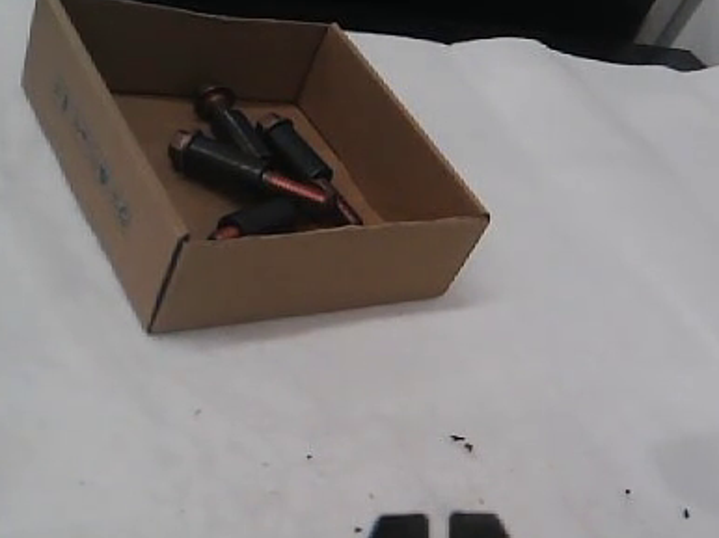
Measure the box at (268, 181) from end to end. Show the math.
Physical size ≈ 18.0 cm
Opposite edges: (56, 154), (484, 210)
Size in the image = √((484 - 56)² + (210 - 154)²) = 432 px
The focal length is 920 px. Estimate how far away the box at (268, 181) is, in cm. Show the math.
Distance = focal length × physical size / size in the image = 920 × 18.0 / 432 = 38.3 cm
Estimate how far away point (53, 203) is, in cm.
36.7
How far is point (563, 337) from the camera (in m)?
0.456
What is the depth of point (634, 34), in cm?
87.2
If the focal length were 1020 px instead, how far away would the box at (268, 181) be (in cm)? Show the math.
Distance = focal length × physical size / size in the image = 1020 × 18.0 / 432 = 42.5 cm
